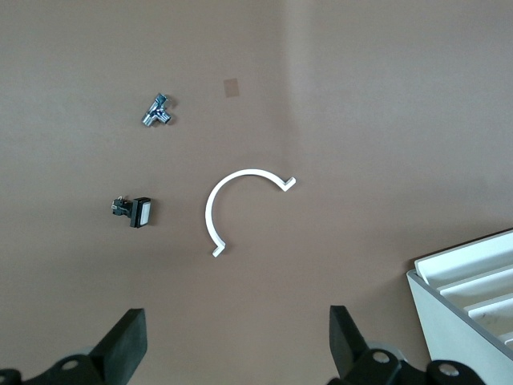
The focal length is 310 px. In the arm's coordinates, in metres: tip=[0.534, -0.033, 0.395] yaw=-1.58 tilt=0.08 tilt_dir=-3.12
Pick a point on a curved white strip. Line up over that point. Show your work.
Curved white strip: at (252, 172)
Spot straight below the gripper: (252, 192)
Offset right in the image ≈ 0.001 m
Offset up in the image ≈ 0.038 m
Image right, in the arm's axes = (cos(yaw), sin(yaw)) = (cos(-1.58), sin(-1.58)) = (-0.009, -1.000)
Image up, in the arm's axes = (-sin(yaw), cos(yaw)) = (1.000, -0.009)
Move = offset right · image right + offset up · image up = 0.001 · (-0.009, -1.000) + 0.038 · (1.000, -0.009) = (0.038, -0.001) m
New position = tip + move = (0.534, -0.033) + (0.038, -0.001) = (0.572, -0.034) m
Length of the move = √(0.038² + (-0.001)²) = 0.038 m
Lined up before moving (within 0.02 m)? 0.038 ≥ 0.02, so no
